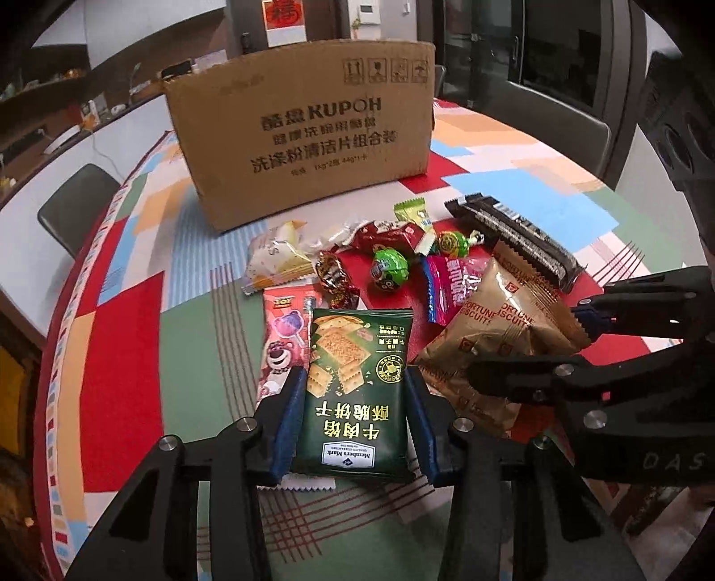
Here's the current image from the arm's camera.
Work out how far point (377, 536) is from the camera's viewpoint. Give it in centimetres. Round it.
9 cm from the camera.
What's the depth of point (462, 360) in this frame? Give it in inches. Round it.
It's roughly 4 in from the lens.
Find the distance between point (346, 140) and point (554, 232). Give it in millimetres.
That's roughly 218 mm.
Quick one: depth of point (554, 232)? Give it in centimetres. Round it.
It's roughly 21 cm from the lens.
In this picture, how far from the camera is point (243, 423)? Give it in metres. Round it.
0.08 m from the camera.
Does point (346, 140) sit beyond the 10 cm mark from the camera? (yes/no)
yes
